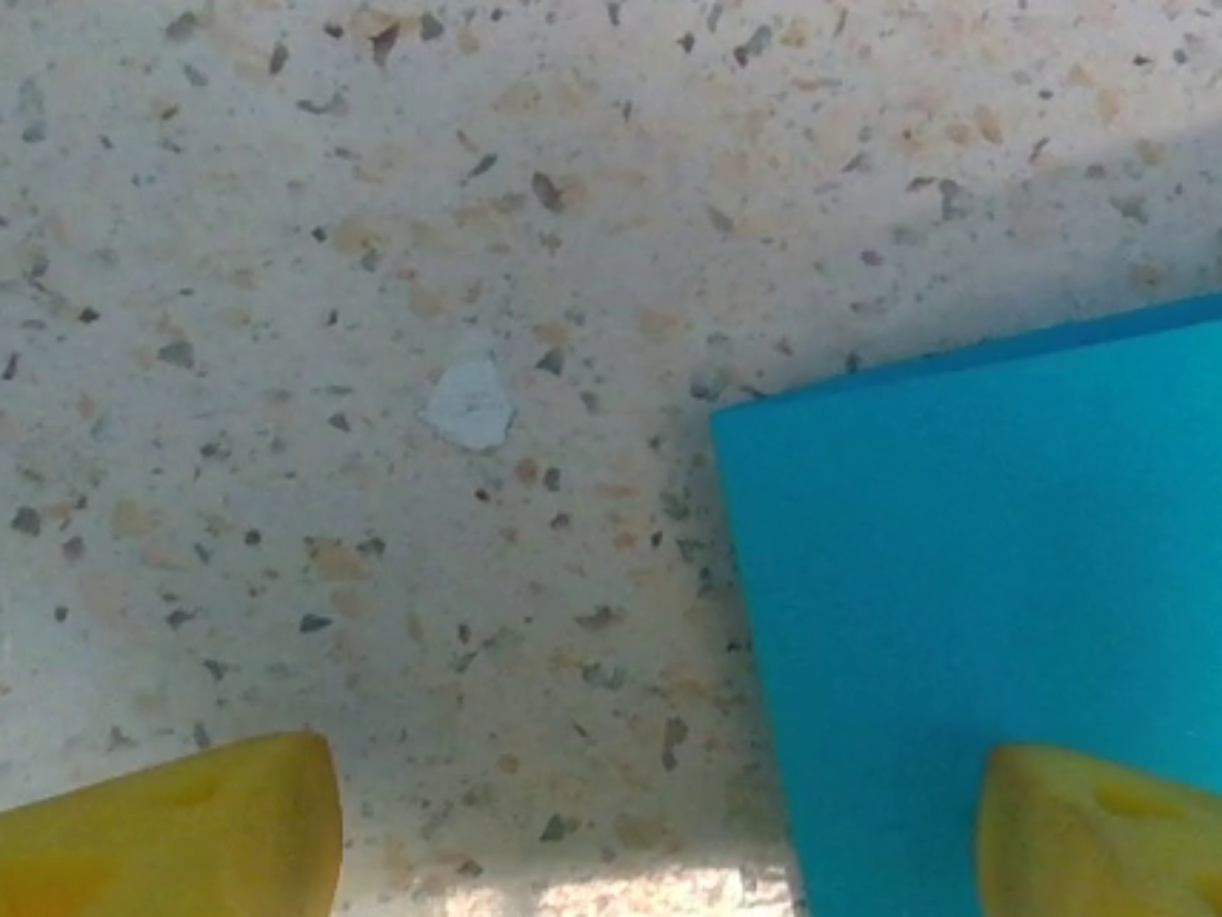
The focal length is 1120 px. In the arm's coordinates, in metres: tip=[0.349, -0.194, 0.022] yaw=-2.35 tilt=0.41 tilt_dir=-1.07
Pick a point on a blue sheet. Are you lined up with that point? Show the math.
Blue sheet: pixel (1220, 544)
Spot straight below the gripper: (640, 748)
Offset right in the picture ≈ 0.051 m
Offset up in the picture ≈ 0.021 m
Picture right, in the arm's axes = (cos(yaw), sin(yaw)) = (cos(-2.35), sin(-2.35)) = (-0.703, -0.711)
Picture up, in the arm's axes = (-sin(yaw), cos(yaw)) = (0.711, -0.703)
Move = offset right × picture right + offset up × picture up = 0.051 × (-0.703, -0.711) + 0.021 × (0.711, -0.703) = (-0.021, -0.051) m
Target = tip + move = (0.349, -0.194) + (-0.021, -0.051) = (0.328, -0.245) m
Length of the move = √((-0.021)² + (-0.051)²) = 0.055 m
Lined up (within 0.02 m)? 0.055 ≥ 0.02, so no
